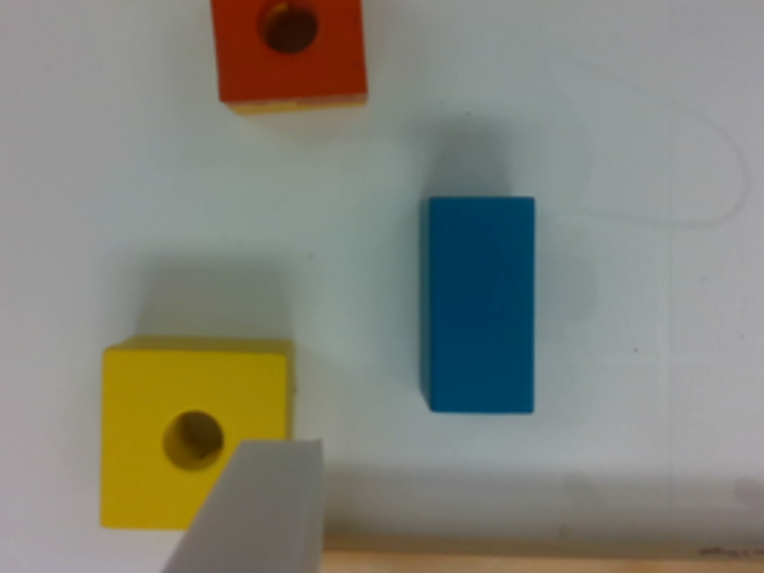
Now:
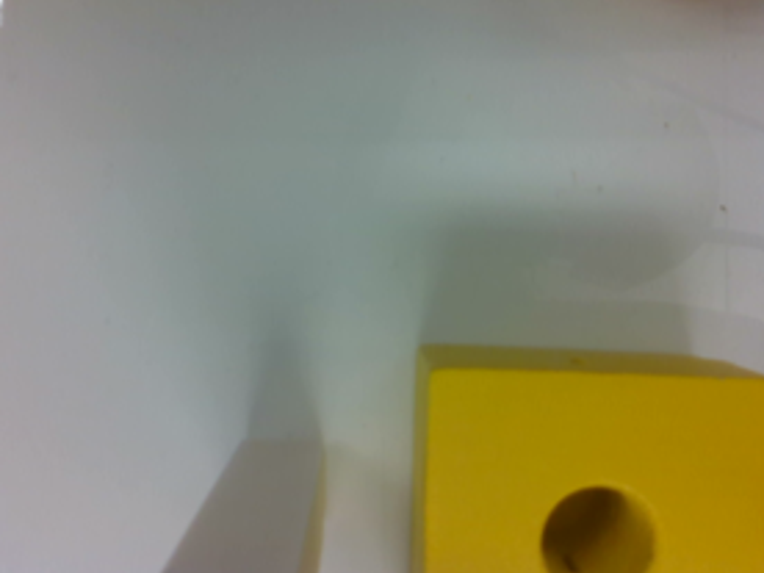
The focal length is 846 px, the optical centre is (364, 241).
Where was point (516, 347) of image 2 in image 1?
[190, 336]
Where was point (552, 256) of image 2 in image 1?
[211, 283]
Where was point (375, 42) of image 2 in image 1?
[105, 159]
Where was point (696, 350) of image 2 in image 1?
[295, 337]
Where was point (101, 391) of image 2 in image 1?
out of view
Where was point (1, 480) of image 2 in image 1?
out of view
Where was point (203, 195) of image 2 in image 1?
[5, 248]
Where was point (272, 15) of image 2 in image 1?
[45, 143]
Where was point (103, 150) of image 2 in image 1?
out of view
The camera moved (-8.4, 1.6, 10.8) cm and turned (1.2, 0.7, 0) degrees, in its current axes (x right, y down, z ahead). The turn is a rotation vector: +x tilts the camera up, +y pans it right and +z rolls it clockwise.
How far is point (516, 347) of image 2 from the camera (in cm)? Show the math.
In image 1: (190, 336)
Lens distortion: small
With the camera's turn undone = (190, 336) rotated by (-1.2, -0.7, 0) degrees = (179, 354)
Disparity in x = 179 - 516 = -337 px
Pixels from centre = 179 - 364 = -185 px
Depth = (focal length * move right - pixels from centre * move ahead) / disparity = (846 * (-8.4) - (-185) * 10.8) / (-337) = (-7106.4 - (-1998)) / (-337) = -5108.4 / (-337) = 15.2 cm
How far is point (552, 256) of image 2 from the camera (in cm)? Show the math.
In image 1: (211, 283)
Lens distortion: small
With the camera's turn undone = (211, 283) rotated by (-1.2, -0.7, 0) degrees = (200, 301)
Disparity in x = 200 - 552 = -352 px
Pixels from centre = 200 - 364 = -164 px
Depth = (focal length * move right - pixels from centre * move ahead) / disparity = (846 * (-8.4) - (-164) * 10.8) / (-352) = (-7106.4 - (-1771.2)) / (-352) = -5335.2 / (-352) = 15.2 cm
